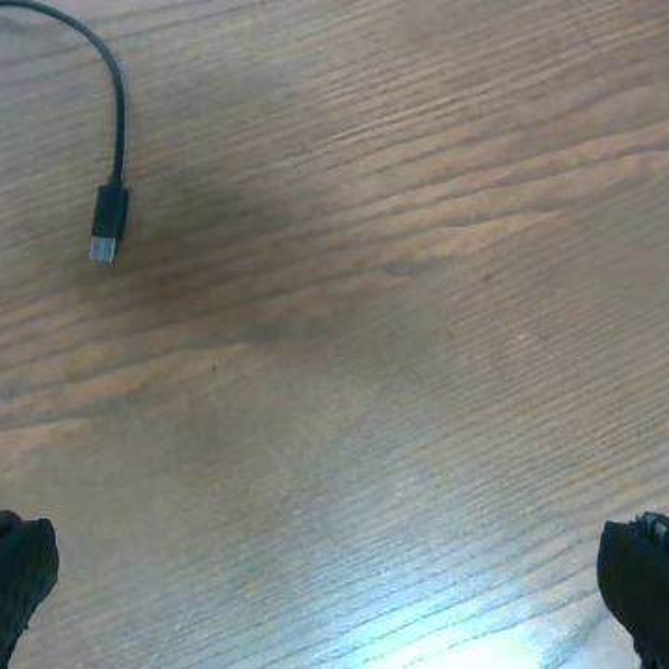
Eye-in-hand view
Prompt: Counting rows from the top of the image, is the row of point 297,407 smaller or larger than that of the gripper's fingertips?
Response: smaller

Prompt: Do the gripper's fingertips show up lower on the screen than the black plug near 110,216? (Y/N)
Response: Y

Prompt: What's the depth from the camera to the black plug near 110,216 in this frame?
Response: around 31.6cm

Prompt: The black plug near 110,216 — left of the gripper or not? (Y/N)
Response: Y

